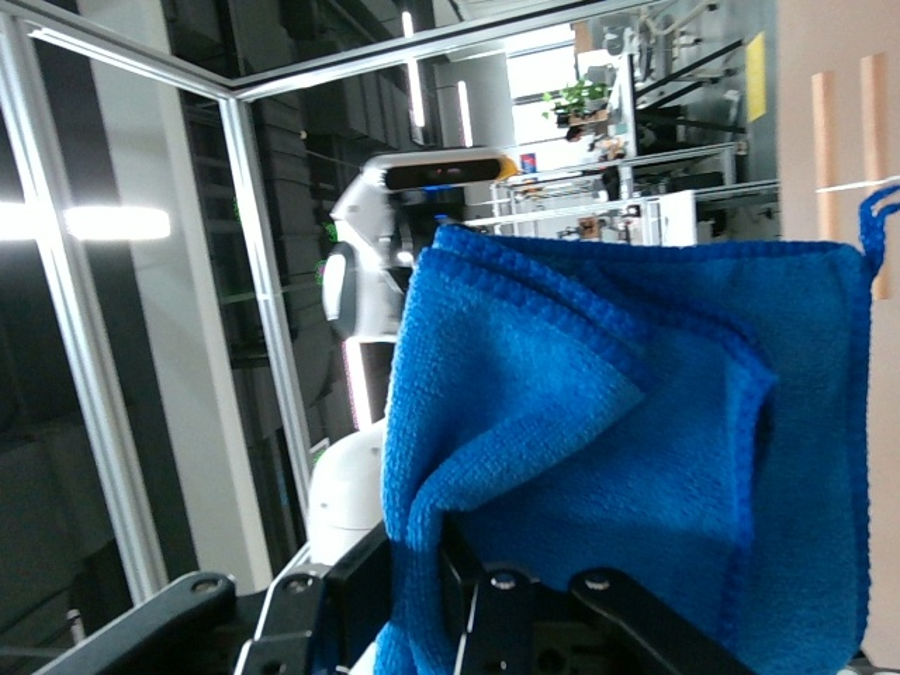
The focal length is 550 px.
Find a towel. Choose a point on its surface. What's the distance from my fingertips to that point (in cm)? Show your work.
Where the fingertips would meet: pixel (417, 537), depth ≈ 16.4 cm
Towel: pixel (633, 464), depth ≈ 13.2 cm
Forward = object depth - fingertip depth = 13.2 - 16.4 = -3.2 cm
Right of the fingertips ≈ 5.5 cm
Down from the fingertips ≈ -2.9 cm
Straight-line distance = √(forward² + right² + down²) = √((-3.2)² + 5.5² + (-2.9)²) = 7.0 cm
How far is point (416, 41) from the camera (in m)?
1.104
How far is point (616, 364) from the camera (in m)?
0.123
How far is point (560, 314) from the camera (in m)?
0.127
